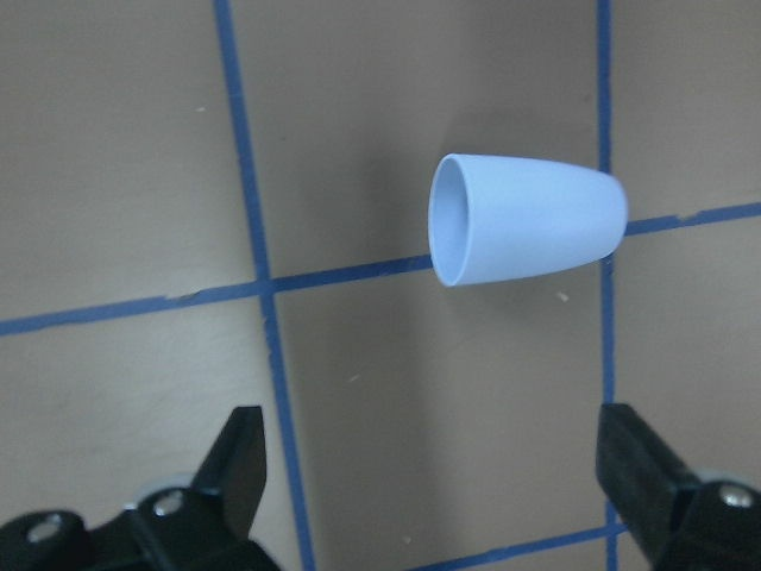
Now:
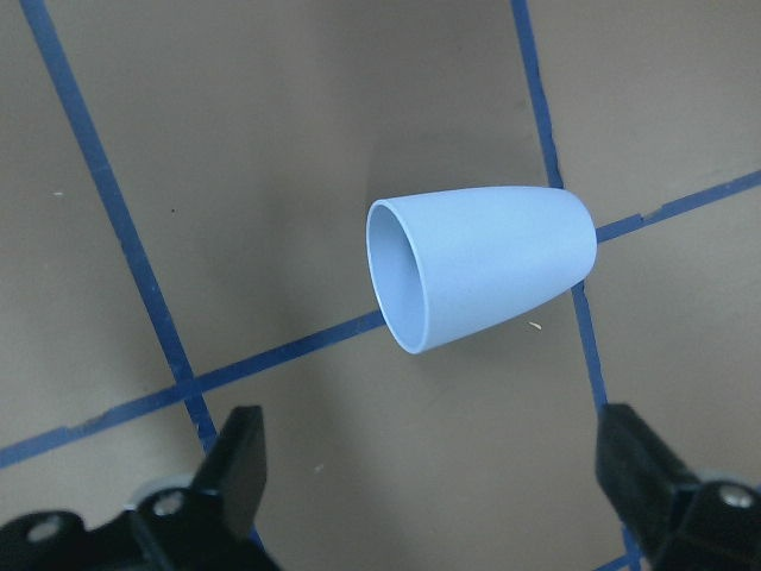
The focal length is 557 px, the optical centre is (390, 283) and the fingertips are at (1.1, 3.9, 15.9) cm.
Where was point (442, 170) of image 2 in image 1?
[509, 143]
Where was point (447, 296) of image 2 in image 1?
[488, 243]
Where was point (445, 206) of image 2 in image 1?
[503, 166]
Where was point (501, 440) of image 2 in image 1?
[513, 393]
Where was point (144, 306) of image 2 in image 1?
[245, 212]
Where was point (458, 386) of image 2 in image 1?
[484, 335]
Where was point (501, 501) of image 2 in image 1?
[503, 449]
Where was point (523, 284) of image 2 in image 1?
[554, 243]
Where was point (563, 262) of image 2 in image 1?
[592, 236]
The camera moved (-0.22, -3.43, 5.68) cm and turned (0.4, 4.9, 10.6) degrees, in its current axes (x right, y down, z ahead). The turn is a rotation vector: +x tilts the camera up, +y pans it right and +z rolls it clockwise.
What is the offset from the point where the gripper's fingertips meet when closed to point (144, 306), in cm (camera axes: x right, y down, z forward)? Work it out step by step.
Match in image 1: (245, 212)
Lens distortion: small
With the camera's turn undone = (245, 212) rotated by (-0.4, -4.9, -10.6) degrees = (183, 247)
Shift in y = 247 - 306 = -59 px
Pixels from centre = 247 - 283 = -36 px
Depth = (focal length * move down - pixels from centre * move ahead) / shift = (557 * (-3.43) - (-36) * 5.68) / (-59) = (-1910.51 - (-204.48)) / (-59) = -1706.03 / (-59) = 28.9 cm
Right of the camera = (x - centre x) * depth / focal length = (144 - 390) * 28.9 / 557 = -12.8 cm
Down from the camera = (y - centre y) * depth / focal length = (306 - 283) * 28.9 / 557 = 1.2 cm
From the fingertips = (right, down, depth) - fingertips = (-12.8, 1.2, 28.9) - (1.1, 3.9, 15.9) = (-13.9, -2.7, 13.0) cm
If I closed now, would that point be between the fingertips? no
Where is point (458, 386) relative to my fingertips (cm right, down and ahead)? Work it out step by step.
Match in image 1: (484, 335)
Lens distortion: small
With the camera's turn undone = (484, 335) rotated by (-0.4, -4.9, -10.6) degrees = (444, 325)
Shift in y = 325 - 386 = -61 px
Pixels from centre = 325 - 283 = 42 px
Depth = (focal length * move down - pixels from centre * move ahead) / shift = (557 * (-3.43) - 42 * 5.68) / (-61) = (-1910.51 - 238.56) / (-61) = -2149.07 / (-61) = 35.2 cm
Right of the camera = (x - centre x) * depth / focal length = (458 - 390) * 35.2 / 557 = 4.3 cm
Down from the camera = (y - centre y) * depth / focal length = (386 - 283) * 35.2 / 557 = 6.5 cm
From the fingertips = (right, down, depth) - fingertips = (4.3, 6.5, 35.2) - (1.1, 3.9, 15.9) = (3.2, 2.6, 19.3) cm
If I closed now, would that point be between the fingertips? no
